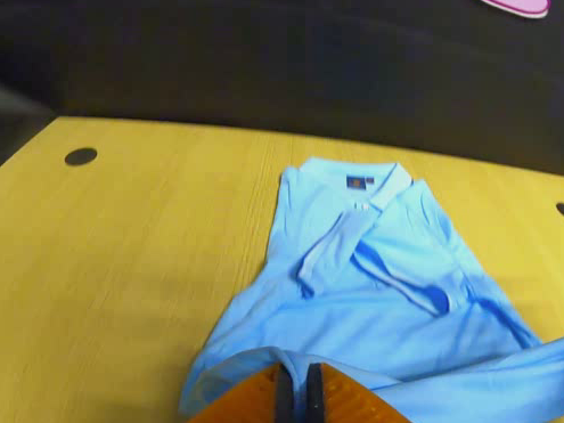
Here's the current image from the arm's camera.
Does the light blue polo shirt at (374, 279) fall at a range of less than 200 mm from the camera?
No.
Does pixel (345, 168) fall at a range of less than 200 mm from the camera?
No.
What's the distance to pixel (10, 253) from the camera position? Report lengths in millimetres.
Around 337 mm.
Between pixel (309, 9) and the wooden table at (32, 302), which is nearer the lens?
The wooden table at (32, 302).
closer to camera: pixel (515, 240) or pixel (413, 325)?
Pixel (413, 325).
